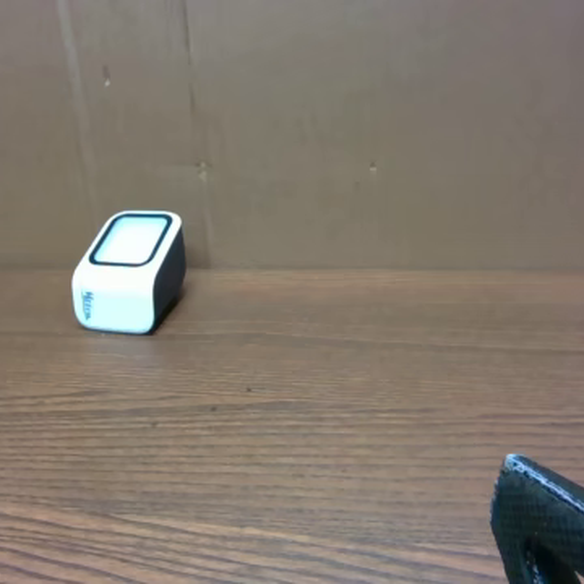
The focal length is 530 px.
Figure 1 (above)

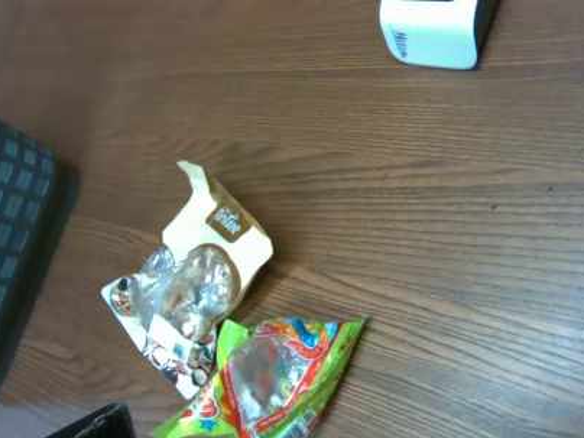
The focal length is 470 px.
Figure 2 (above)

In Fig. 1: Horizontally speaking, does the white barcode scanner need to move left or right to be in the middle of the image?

right

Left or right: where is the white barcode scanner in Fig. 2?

right

